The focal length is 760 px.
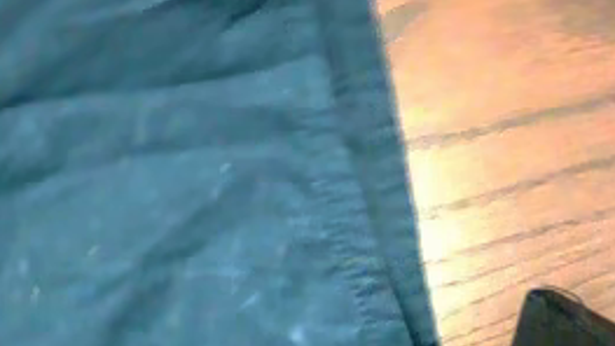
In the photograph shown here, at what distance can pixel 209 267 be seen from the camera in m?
0.267

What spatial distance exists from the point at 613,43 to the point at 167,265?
0.536ft

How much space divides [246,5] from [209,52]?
0.77 inches

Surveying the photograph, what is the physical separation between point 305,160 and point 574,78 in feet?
0.298

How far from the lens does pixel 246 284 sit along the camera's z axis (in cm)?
27.0

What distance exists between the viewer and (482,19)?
0.854 feet

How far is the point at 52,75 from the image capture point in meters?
0.242

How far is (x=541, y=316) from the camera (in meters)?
0.101

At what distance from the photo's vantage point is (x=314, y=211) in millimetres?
267

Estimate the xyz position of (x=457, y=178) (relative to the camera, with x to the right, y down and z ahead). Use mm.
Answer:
(48, 1, 273)

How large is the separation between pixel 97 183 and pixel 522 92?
144 mm

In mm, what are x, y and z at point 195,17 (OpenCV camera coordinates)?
(-37, -51, 244)

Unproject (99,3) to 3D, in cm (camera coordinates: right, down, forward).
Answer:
(-6.8, -5.5, 23.9)

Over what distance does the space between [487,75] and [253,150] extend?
0.263 feet

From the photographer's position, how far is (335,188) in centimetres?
26.6

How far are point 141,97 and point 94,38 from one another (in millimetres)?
25

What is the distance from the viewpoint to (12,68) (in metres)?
0.240

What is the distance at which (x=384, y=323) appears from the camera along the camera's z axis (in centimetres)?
27.1
